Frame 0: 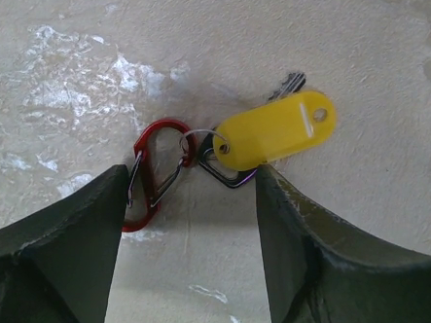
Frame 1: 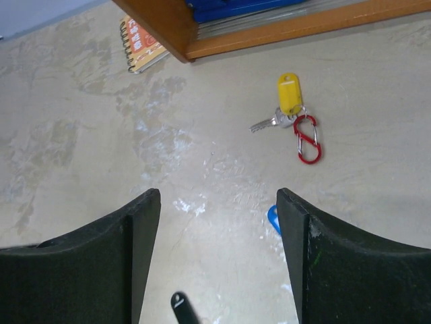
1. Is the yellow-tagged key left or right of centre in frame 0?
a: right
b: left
a
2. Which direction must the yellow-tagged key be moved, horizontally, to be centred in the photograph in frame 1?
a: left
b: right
a
